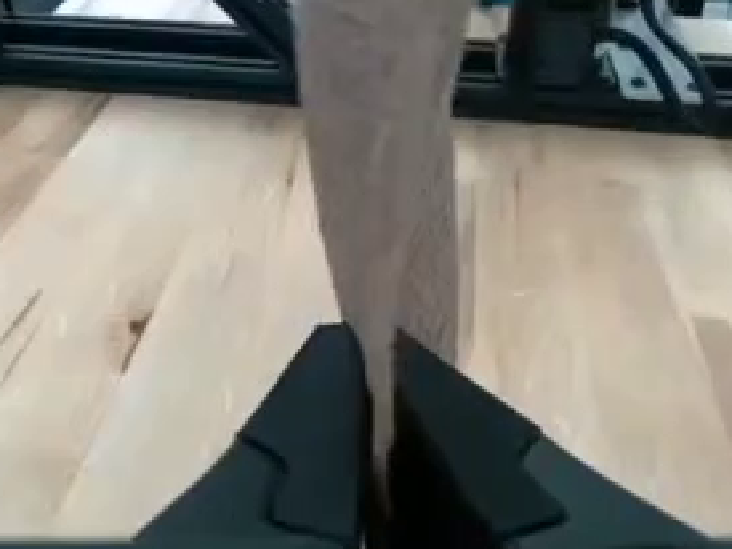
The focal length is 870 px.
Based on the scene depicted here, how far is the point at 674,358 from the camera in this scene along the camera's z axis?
346mm

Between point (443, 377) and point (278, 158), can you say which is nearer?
point (443, 377)

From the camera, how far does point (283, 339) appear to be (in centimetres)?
34.4

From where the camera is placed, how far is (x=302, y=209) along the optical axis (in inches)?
16.52

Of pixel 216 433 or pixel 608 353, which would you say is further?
pixel 608 353

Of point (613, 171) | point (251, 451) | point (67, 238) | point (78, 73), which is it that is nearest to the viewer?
point (251, 451)

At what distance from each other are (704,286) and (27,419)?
28.1 centimetres

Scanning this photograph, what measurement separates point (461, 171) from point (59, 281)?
21.0 cm

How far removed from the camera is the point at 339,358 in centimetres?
9.2

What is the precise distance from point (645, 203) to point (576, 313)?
0.322 feet

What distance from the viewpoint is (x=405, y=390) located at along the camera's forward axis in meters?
0.09

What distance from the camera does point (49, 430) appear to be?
30.0 centimetres

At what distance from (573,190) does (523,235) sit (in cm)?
5.1

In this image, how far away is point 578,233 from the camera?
1.347ft

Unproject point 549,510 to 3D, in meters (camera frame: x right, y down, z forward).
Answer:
(0.013, 0.017, 0.064)

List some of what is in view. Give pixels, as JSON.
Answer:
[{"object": "bandage", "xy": [400, 73]}]

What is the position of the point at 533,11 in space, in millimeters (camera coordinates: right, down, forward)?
(90, -144, 473)

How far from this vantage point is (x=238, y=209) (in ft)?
1.37
